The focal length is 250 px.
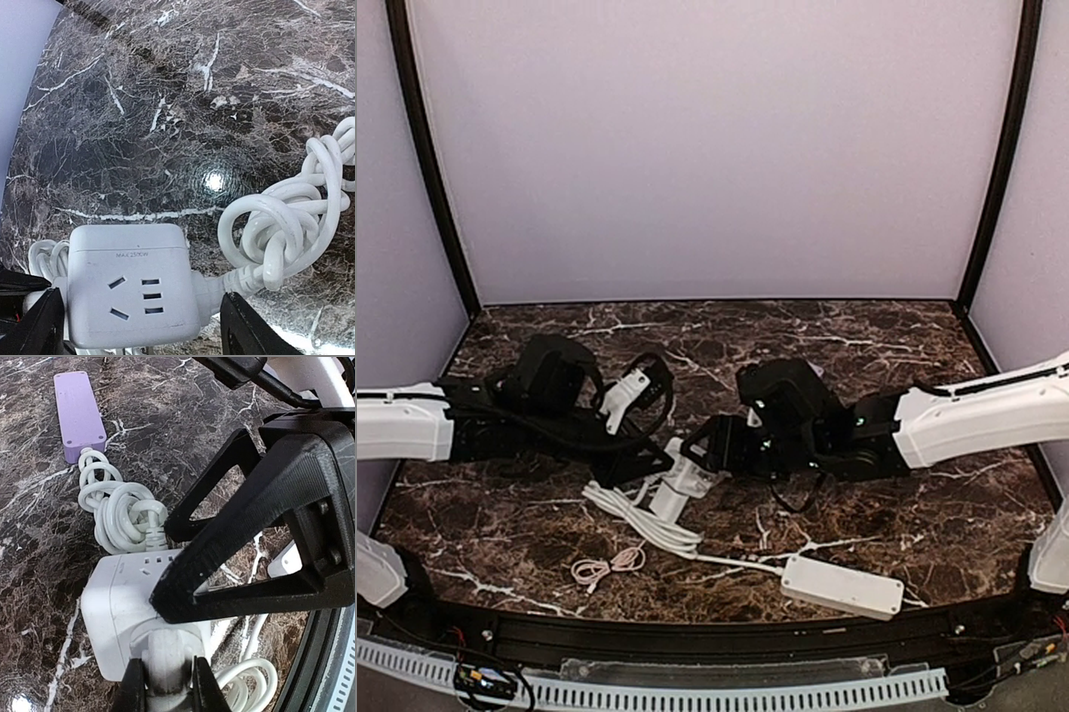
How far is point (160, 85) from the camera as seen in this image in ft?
0.876

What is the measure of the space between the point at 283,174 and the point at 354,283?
9.8cm

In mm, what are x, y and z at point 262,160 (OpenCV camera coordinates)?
(68, -13, 194)

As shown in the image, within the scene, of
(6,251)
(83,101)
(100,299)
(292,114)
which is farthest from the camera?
(6,251)

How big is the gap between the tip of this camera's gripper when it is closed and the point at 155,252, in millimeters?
25

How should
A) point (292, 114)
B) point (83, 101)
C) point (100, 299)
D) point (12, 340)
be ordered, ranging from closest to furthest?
1. point (12, 340)
2. point (100, 299)
3. point (292, 114)
4. point (83, 101)

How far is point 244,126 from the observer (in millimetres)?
207

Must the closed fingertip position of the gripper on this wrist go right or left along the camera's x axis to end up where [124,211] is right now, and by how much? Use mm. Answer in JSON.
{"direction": "left", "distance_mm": 47}

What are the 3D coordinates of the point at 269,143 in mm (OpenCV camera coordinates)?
(74, -27, 193)

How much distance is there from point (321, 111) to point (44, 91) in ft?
1.577

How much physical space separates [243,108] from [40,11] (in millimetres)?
656

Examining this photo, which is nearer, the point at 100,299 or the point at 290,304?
the point at 100,299

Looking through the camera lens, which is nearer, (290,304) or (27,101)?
(290,304)

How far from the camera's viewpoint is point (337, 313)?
140 mm

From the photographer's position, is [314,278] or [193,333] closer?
[193,333]

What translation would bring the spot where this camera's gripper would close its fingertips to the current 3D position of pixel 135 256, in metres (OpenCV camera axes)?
(-0.008, -0.018, 0.012)

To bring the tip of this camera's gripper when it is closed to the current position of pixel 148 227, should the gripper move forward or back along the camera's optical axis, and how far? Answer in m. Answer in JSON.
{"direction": "forward", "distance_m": 0.023}

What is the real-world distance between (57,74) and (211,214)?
1.340 feet

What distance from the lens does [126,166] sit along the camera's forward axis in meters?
0.274

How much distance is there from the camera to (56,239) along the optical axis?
1.078 feet

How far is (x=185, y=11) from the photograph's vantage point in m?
0.266

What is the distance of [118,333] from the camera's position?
0.083 meters

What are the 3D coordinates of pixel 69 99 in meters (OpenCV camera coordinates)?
(-0.175, -0.129, 0.374)

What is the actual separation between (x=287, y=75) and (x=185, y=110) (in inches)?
4.06

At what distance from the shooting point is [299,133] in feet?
0.591

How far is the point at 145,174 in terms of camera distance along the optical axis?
0.842 ft

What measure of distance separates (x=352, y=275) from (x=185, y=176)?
0.163m
